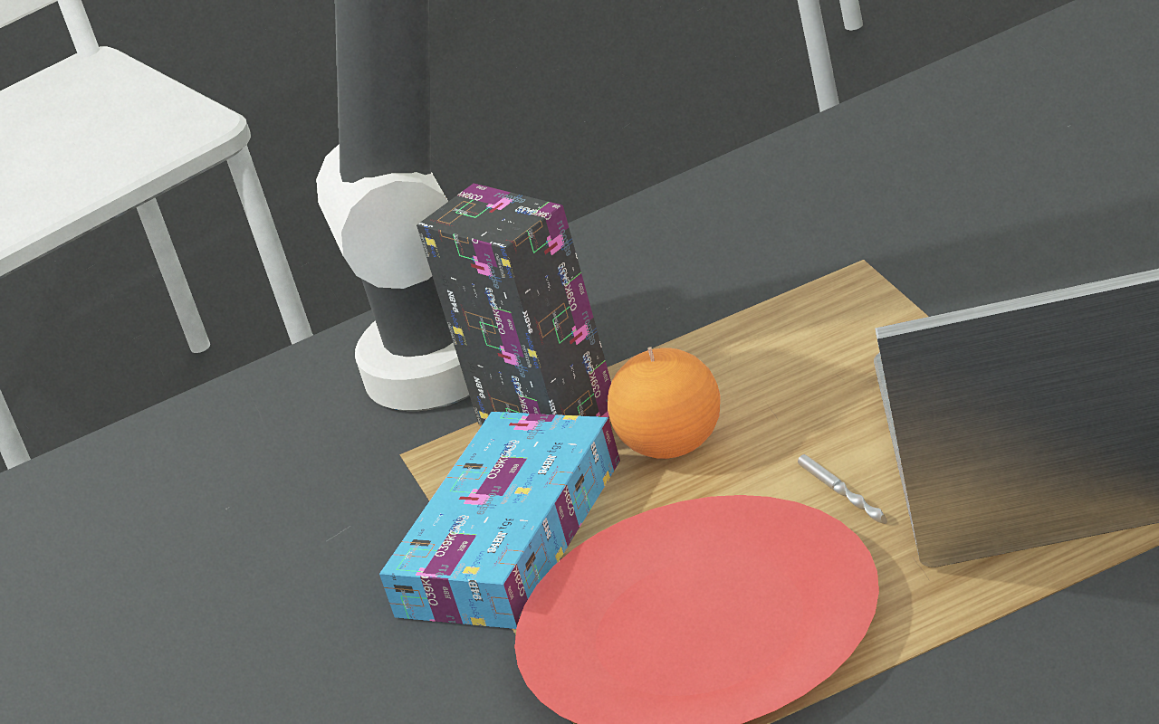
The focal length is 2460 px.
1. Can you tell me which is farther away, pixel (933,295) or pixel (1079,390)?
Pixel (933,295)
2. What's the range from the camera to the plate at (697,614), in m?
1.51 metres
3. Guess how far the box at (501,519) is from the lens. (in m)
1.58 metres
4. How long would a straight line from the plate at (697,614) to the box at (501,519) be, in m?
0.15 metres
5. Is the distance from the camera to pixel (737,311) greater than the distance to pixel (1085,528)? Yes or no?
Yes
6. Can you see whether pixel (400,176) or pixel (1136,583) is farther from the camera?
Pixel (400,176)
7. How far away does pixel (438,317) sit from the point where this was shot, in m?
1.76 metres
